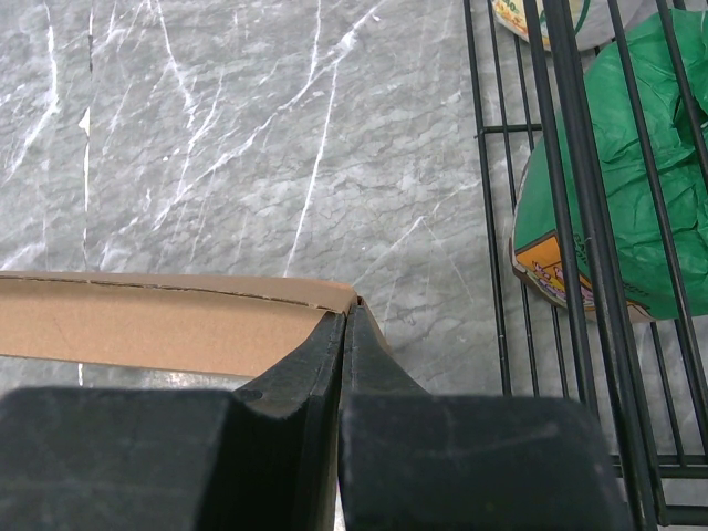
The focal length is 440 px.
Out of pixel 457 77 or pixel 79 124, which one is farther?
pixel 79 124

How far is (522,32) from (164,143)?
28.5 cm

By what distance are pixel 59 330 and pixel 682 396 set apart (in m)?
0.315

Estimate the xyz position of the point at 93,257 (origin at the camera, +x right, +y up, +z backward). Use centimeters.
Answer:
(-20.4, 0.5, -32.8)

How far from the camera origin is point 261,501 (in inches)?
1.83

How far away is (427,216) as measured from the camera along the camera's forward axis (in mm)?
301

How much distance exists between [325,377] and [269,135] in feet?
0.944

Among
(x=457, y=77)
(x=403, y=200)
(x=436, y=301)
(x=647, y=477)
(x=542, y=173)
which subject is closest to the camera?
(x=647, y=477)

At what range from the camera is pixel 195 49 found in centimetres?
37.5

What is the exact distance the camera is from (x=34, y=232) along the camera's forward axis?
342mm

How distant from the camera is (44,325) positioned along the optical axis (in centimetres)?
16.2

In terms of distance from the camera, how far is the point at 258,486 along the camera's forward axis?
0.045 m

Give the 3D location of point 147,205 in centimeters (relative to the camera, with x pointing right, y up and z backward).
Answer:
(-16.6, 4.5, -33.5)

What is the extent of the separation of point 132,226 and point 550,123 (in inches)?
11.85

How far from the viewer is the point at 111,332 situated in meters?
0.158

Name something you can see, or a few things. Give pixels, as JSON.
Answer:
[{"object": "wire basket", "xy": [492, 221]}]

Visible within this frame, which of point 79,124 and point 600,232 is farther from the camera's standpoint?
point 79,124

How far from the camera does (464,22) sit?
34.5cm
